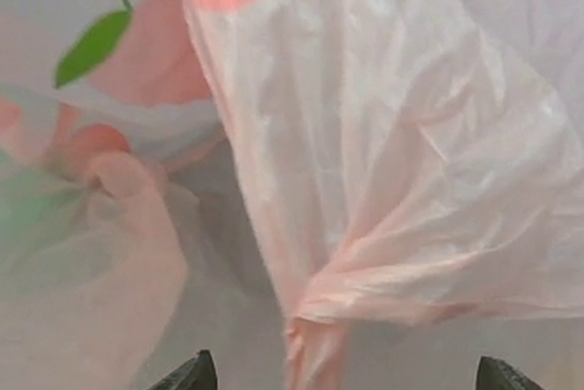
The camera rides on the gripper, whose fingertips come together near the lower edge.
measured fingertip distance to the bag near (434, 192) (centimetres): 4.9
